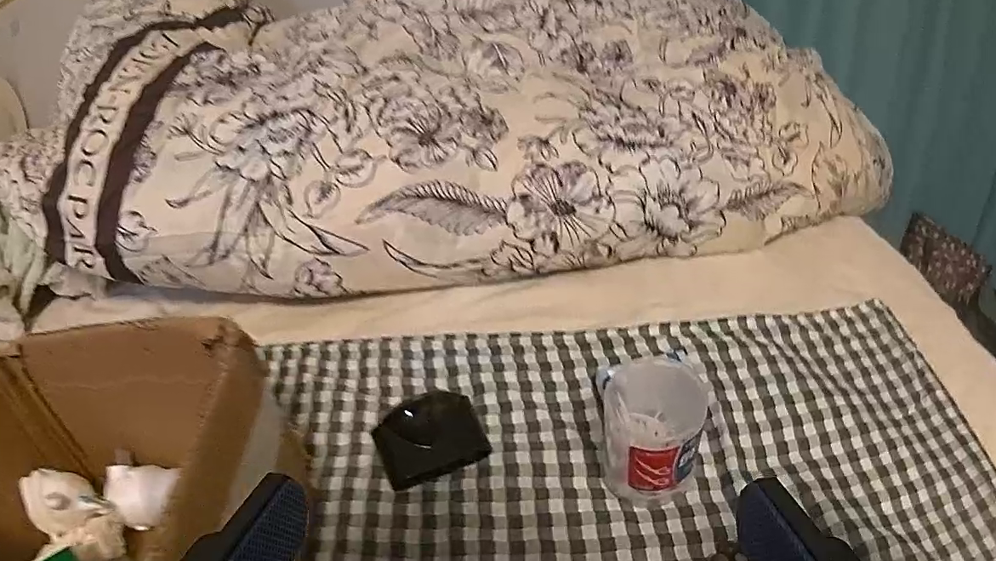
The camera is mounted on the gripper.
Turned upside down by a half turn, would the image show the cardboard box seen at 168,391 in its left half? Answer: no
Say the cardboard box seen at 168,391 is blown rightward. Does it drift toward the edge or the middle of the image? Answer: the middle
